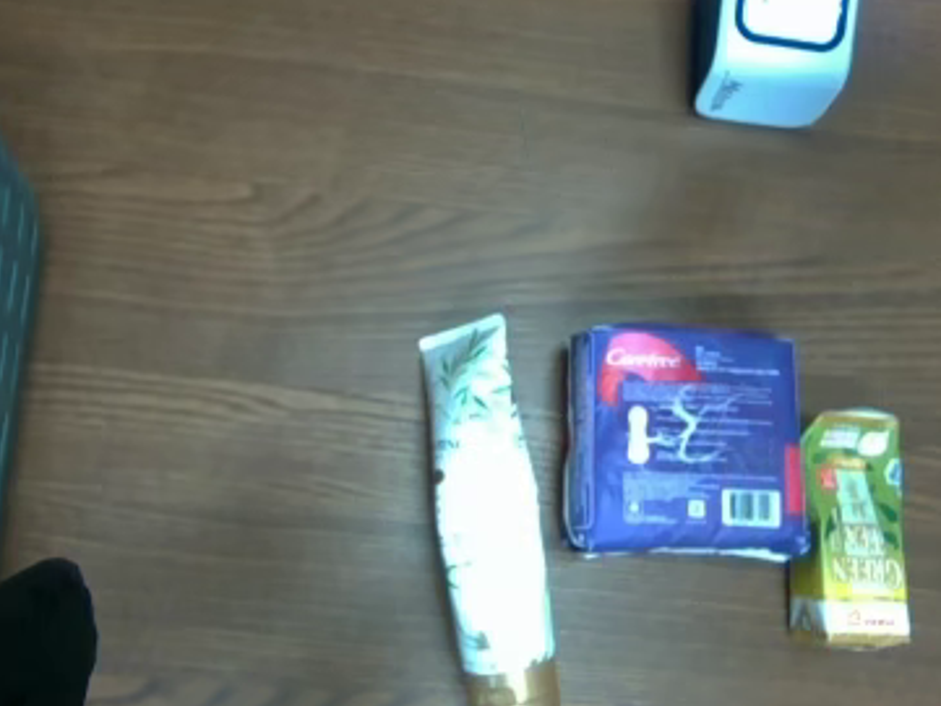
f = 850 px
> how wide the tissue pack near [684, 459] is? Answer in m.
My estimate is 0.126 m.
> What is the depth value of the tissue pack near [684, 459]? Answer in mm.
About 457 mm.
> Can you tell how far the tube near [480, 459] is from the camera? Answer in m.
Roughly 0.448 m.
